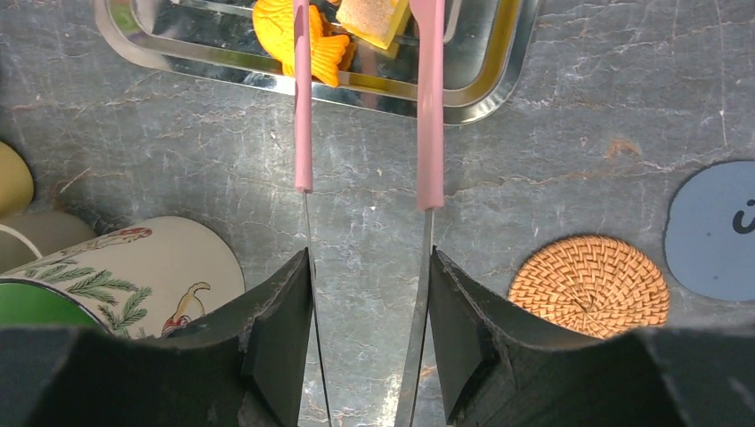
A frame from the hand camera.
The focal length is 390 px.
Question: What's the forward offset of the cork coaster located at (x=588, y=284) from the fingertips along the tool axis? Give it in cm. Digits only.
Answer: 3.9

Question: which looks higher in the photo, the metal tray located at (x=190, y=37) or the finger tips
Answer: the metal tray located at (x=190, y=37)

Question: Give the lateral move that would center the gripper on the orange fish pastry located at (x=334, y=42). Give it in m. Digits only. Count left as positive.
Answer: 0.022

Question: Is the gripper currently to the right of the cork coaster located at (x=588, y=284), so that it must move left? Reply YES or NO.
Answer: NO

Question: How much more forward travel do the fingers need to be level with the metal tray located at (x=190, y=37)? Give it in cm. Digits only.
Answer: 15.5

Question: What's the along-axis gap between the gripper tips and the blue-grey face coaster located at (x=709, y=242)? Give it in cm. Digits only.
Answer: 5.2

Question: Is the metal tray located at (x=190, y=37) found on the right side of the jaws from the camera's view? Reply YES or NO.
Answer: NO

